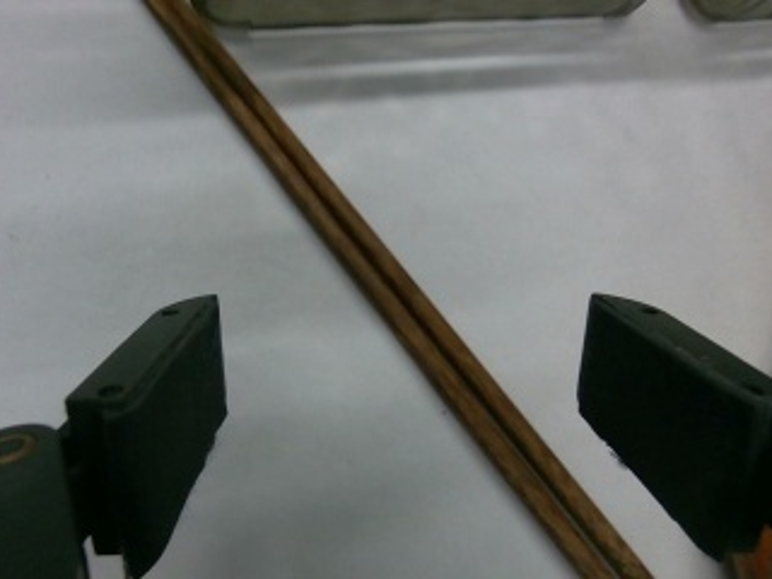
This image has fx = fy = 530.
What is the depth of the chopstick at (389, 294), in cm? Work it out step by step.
Physical span ≈ 1.2 cm
Edges: (376, 306), (409, 278)
Span in the image = √((409 − 376)² + (306 − 278)²) = 43 px
Distance from the camera = focal length × physical span / span in the image = 530 × 1.2 / 43 = 14.8 cm
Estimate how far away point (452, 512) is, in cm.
13.7
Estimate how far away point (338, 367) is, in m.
0.136
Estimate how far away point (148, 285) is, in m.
0.126
